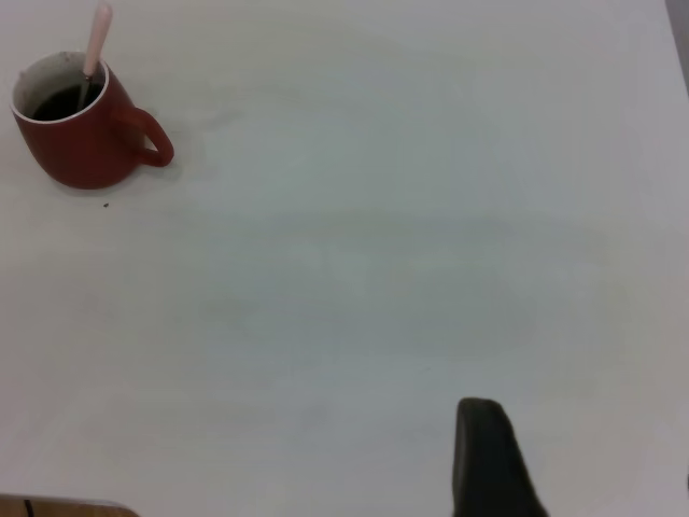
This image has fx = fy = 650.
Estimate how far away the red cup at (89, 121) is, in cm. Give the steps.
Physical size ≈ 9.7 cm
Endpoints: (40, 165), (124, 91)
Size in the image = √((124 − 40)² + (165 − 91)²) = 112 px
Depth = focal length × physical size ÷ size in the image = 650 × 9.7 ÷ 112 = 56.3 cm
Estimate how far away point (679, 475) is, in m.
0.455
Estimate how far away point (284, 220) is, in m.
0.562
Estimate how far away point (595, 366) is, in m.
0.494
